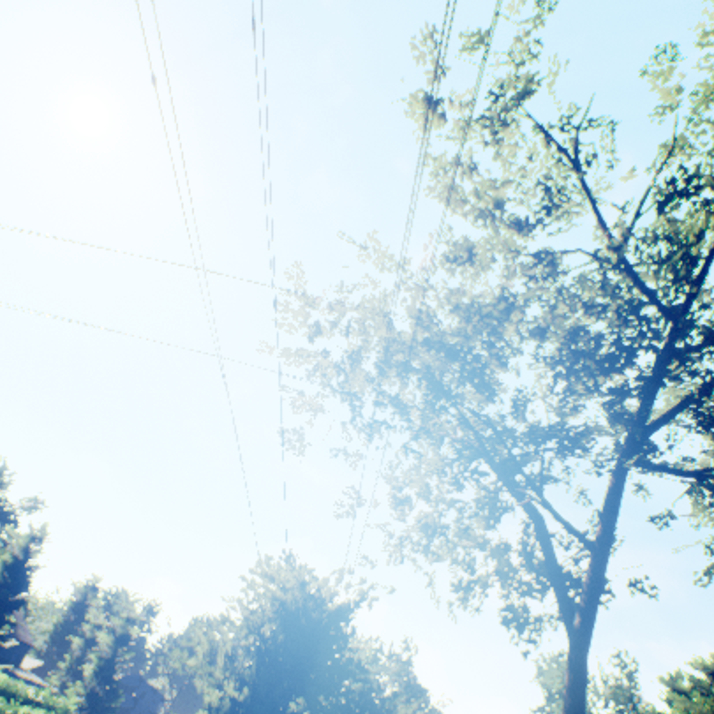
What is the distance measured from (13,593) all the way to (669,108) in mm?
33716

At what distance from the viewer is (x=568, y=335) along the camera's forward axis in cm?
1727

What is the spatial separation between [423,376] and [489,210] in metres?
5.40

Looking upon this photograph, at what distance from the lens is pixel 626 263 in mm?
15413

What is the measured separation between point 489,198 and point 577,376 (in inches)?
224

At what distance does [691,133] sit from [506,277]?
5204mm

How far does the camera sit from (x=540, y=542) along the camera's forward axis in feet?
54.1

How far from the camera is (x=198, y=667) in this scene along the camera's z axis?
7763 mm

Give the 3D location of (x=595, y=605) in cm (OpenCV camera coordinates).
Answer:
(599, 644, 1431)

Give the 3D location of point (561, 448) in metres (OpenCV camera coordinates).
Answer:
(6.37, 3.09, 18.46)

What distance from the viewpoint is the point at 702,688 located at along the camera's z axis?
171 feet

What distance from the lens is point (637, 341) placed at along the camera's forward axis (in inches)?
633

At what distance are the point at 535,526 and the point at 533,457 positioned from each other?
14.7 feet

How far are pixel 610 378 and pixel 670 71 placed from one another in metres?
7.59

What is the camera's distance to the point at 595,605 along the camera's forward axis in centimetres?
1431

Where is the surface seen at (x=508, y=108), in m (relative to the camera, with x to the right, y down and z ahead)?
(3.44, -5.66, 14.83)

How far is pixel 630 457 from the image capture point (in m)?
15.2

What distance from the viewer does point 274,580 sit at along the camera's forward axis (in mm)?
7978
